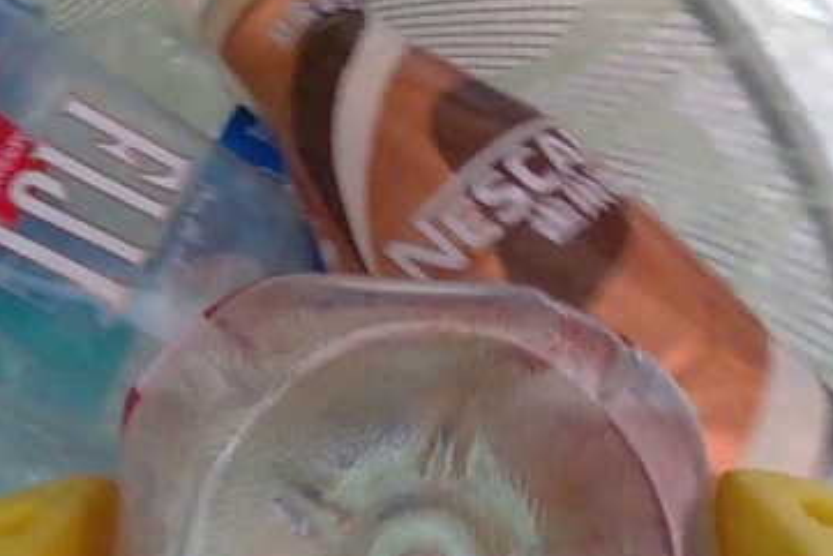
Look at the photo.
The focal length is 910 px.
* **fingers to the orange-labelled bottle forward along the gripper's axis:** 71 millimetres
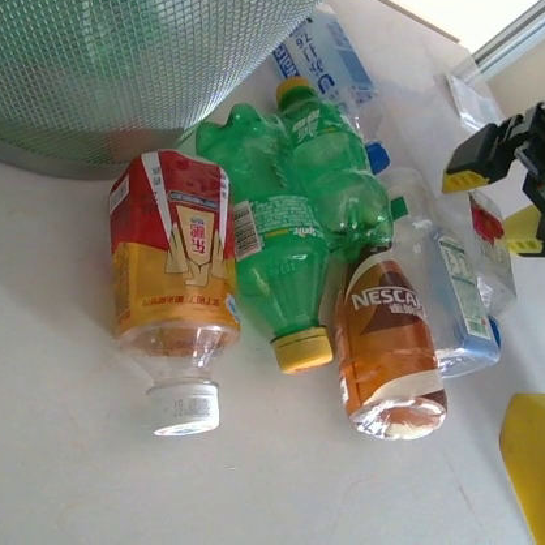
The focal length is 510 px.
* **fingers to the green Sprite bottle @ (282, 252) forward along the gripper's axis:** 176 millimetres
